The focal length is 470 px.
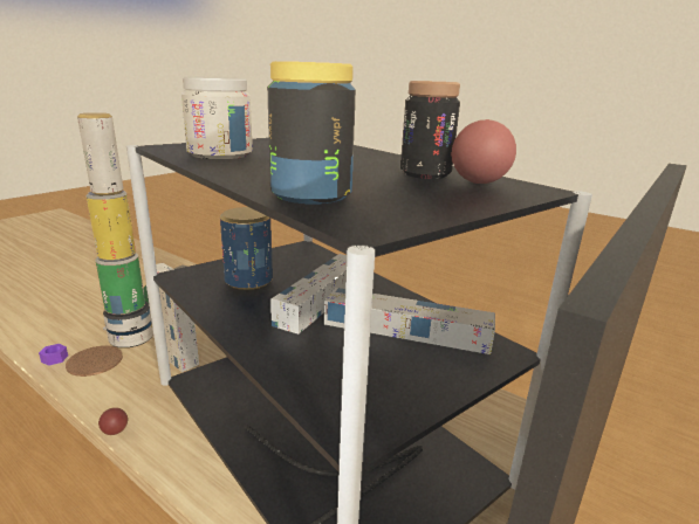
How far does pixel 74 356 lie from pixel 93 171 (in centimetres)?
35.1

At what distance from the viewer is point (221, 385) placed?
2.647ft

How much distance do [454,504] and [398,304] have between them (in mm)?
268

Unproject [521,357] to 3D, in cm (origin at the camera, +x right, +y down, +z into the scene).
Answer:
(20.6, 11.5, 56.0)

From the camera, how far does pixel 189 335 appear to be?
83.8cm

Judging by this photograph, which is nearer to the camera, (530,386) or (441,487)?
(530,386)

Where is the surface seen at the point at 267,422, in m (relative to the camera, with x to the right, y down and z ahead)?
(-0.128, 0.251, 0.725)

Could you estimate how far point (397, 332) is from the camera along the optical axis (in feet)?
1.929

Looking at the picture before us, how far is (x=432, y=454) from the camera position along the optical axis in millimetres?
677

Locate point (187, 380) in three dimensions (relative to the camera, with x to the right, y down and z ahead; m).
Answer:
(-0.283, 0.209, 0.815)

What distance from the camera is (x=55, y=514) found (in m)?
1.325

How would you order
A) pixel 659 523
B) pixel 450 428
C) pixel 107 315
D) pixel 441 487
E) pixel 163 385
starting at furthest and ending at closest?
1. pixel 659 523
2. pixel 107 315
3. pixel 163 385
4. pixel 450 428
5. pixel 441 487

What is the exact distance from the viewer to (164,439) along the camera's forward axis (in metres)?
0.695

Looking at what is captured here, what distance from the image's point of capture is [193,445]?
0.687 metres

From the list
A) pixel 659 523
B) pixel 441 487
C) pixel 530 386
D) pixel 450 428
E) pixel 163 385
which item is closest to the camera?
pixel 530 386

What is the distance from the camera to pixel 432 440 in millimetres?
703

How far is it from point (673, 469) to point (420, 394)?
1.585 meters

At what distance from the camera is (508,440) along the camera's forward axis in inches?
28.35

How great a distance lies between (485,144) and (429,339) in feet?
0.795

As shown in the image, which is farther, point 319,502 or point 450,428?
point 450,428

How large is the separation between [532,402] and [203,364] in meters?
0.582

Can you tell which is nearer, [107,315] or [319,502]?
[319,502]

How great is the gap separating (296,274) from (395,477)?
0.338m
